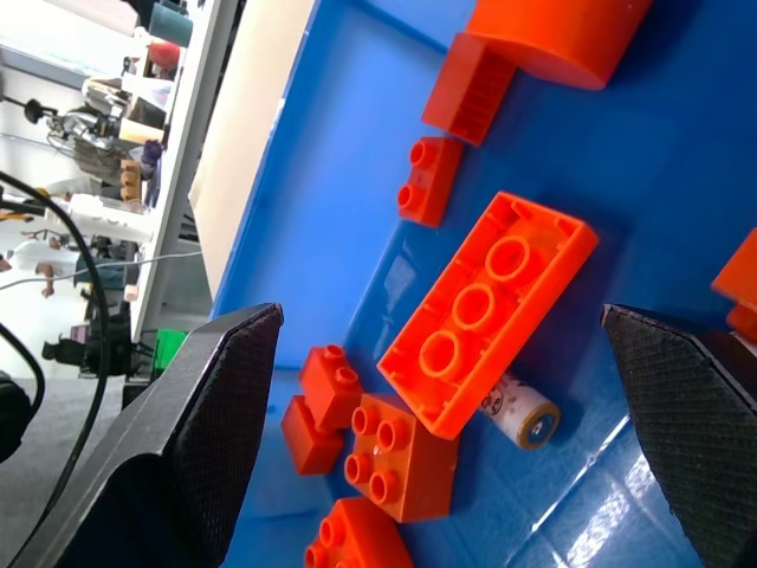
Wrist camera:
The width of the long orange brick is 3cm.
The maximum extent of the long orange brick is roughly 6cm.
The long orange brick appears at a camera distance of 12cm.
